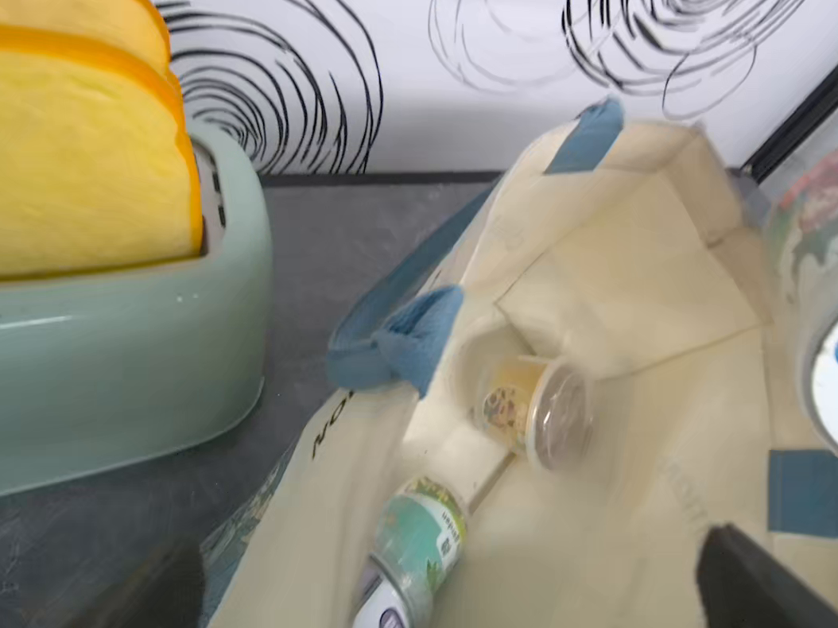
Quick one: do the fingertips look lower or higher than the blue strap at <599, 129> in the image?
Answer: The fingertips are lower in the image.
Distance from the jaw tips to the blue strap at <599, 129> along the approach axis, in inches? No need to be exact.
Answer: Along the tool axis, the blue strap at <599, 129> sits beyond the tool tip by 6 in.
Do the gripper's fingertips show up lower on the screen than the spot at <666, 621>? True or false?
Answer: False.
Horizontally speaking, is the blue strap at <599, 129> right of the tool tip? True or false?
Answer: True
